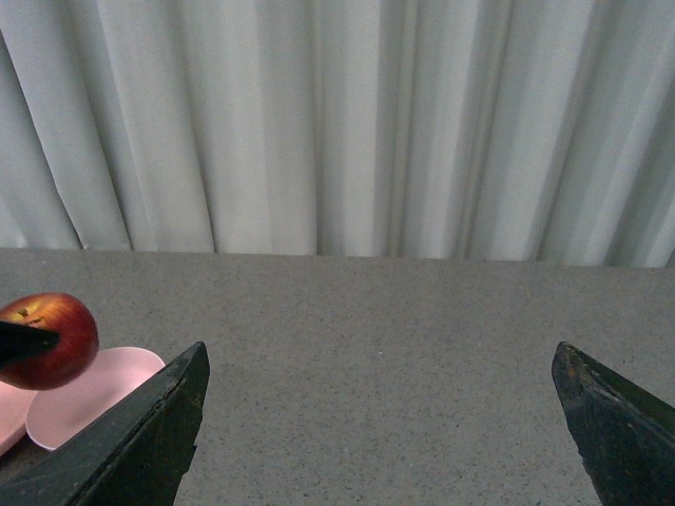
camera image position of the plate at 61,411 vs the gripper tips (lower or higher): lower
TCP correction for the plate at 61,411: left: 28.1 centimetres, down: 26.7 centimetres
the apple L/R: left
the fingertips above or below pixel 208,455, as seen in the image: above
